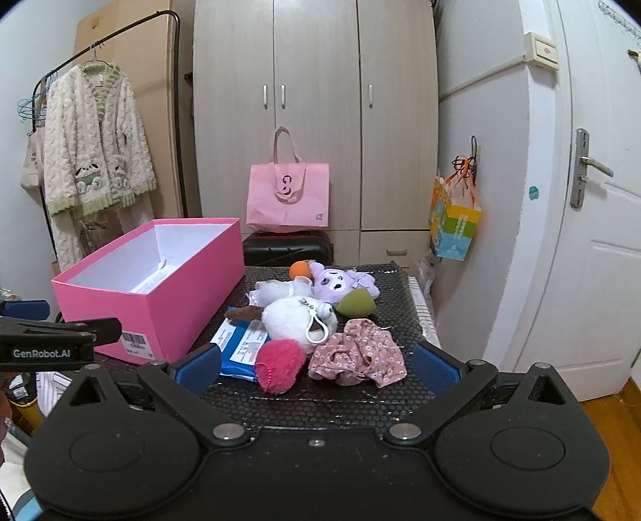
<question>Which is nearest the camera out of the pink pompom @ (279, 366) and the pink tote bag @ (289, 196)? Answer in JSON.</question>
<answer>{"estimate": "pink pompom"}</answer>
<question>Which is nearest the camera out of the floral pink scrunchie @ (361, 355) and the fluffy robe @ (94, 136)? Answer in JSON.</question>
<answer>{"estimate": "floral pink scrunchie"}</answer>
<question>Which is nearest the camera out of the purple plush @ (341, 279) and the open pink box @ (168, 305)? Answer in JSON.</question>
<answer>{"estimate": "open pink box"}</answer>
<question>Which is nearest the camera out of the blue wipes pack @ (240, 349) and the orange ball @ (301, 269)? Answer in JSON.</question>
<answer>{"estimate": "blue wipes pack"}</answer>
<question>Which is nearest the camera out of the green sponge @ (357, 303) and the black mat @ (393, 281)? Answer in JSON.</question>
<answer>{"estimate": "green sponge"}</answer>
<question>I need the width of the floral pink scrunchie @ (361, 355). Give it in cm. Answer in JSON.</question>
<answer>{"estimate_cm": 9.7}</answer>
